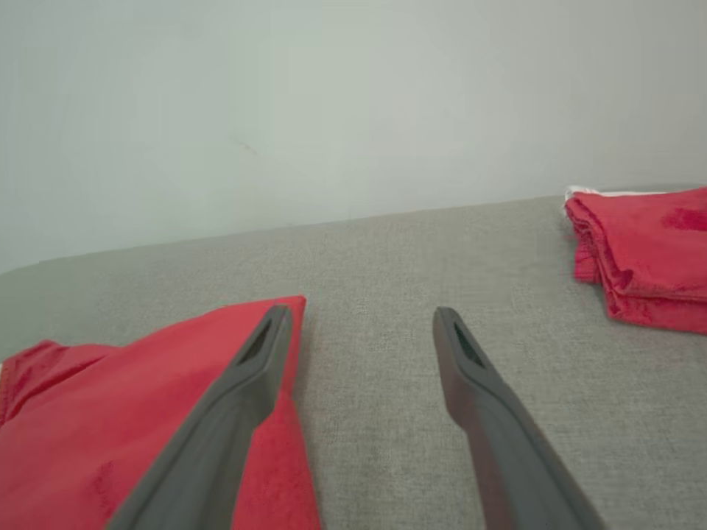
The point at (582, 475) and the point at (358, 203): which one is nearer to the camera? The point at (582, 475).
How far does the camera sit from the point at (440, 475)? ~16.7 centimetres.
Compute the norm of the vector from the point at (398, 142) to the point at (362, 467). ~48.9 centimetres.
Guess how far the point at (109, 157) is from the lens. ~65.9 centimetres.
